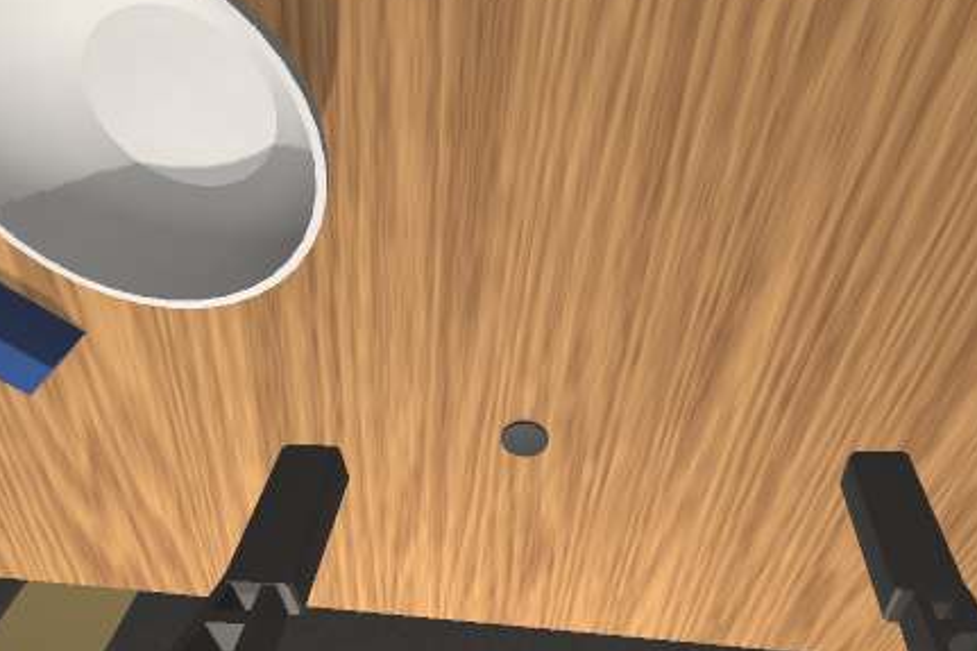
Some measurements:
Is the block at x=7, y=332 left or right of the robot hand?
left
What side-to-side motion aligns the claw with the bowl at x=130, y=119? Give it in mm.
left by 153 millimeters
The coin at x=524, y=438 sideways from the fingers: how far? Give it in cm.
left by 3.2 centimeters
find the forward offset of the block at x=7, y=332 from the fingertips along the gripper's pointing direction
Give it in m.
0.128 meters
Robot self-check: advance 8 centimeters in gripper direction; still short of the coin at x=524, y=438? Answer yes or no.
yes
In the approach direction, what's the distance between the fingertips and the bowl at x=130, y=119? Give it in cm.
14.6 centimeters
